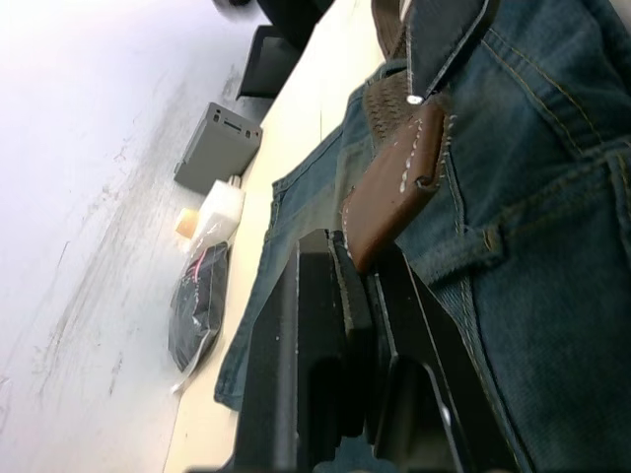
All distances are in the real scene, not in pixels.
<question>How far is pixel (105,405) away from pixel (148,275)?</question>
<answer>Around 211 mm.</answer>
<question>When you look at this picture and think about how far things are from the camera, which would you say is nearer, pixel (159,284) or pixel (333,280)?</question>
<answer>Pixel (333,280).</answer>
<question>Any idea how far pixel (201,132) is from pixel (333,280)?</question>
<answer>Around 684 mm.</answer>
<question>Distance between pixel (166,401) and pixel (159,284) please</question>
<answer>Around 191 mm.</answer>
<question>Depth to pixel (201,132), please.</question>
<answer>Around 694 mm.</answer>
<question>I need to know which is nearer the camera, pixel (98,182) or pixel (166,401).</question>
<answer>Pixel (166,401).</answer>
